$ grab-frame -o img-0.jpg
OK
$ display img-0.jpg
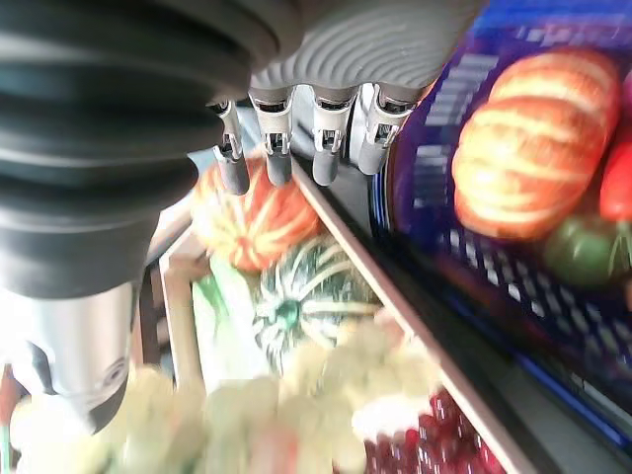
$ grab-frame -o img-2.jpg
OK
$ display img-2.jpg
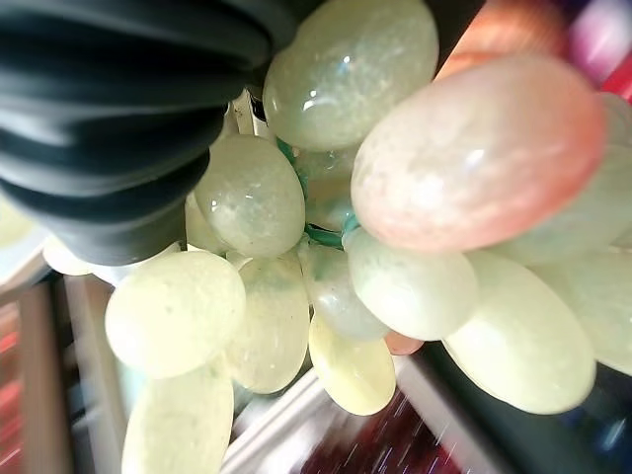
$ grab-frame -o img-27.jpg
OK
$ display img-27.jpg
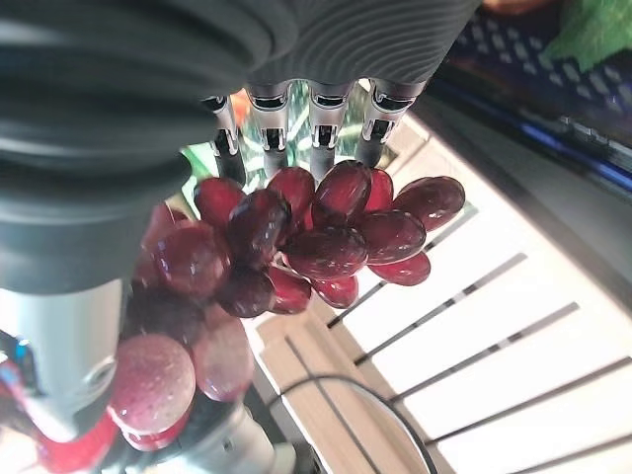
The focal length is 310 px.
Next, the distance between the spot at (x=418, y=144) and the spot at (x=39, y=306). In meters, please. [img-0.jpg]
0.433 m
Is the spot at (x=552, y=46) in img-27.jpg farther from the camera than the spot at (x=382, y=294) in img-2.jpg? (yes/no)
yes
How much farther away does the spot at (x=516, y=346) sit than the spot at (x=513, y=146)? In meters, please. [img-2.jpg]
0.021 m
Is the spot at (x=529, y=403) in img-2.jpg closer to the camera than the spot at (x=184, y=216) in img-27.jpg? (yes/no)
yes
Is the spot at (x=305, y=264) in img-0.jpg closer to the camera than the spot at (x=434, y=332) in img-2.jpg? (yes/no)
no
